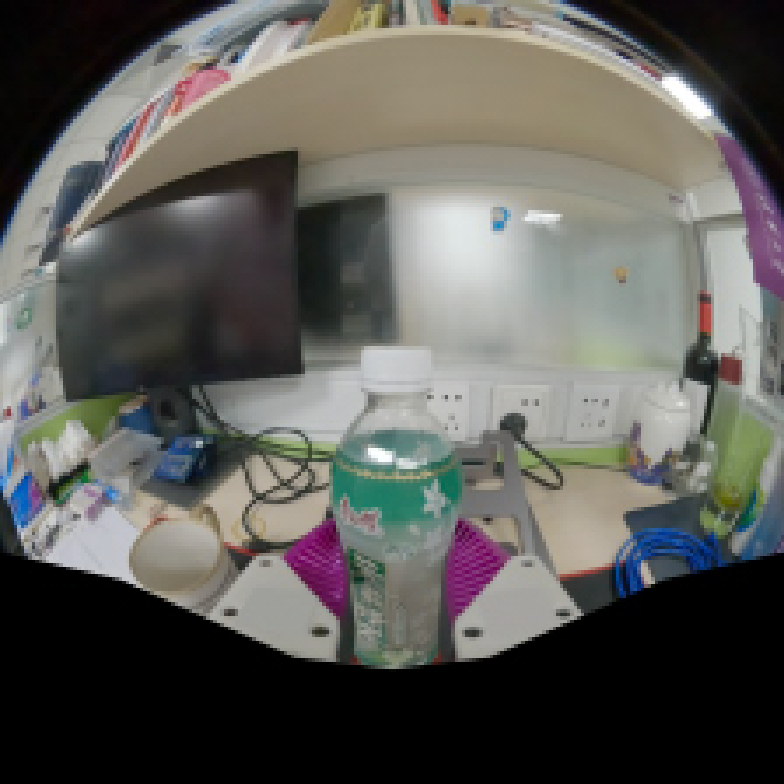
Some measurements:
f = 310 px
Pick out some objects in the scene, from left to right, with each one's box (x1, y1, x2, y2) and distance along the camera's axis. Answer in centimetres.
- black computer monitor: [56, 150, 301, 399], 33.1 cm
- white ceramic mug: [130, 504, 238, 612], 18.4 cm
- blue packet: [154, 434, 217, 483], 36.9 cm
- black power plug: [500, 413, 528, 441], 37.4 cm

